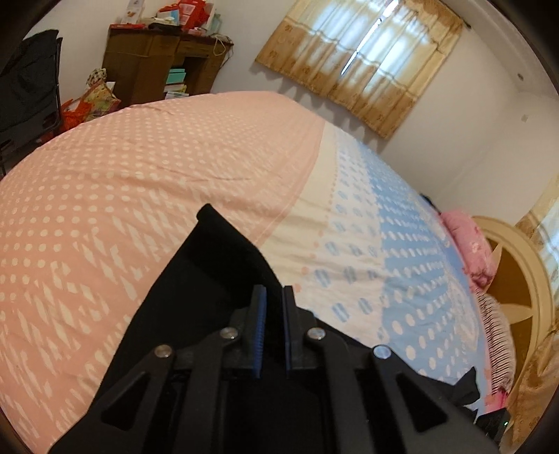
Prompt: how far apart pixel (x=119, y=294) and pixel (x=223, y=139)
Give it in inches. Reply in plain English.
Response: 13.4 in

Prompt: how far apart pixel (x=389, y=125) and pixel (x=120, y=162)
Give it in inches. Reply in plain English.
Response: 85.3 in

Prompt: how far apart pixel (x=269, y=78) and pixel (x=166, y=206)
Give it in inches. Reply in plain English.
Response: 85.1 in

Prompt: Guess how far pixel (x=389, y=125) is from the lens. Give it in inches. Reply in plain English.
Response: The depth is 64.2 in.

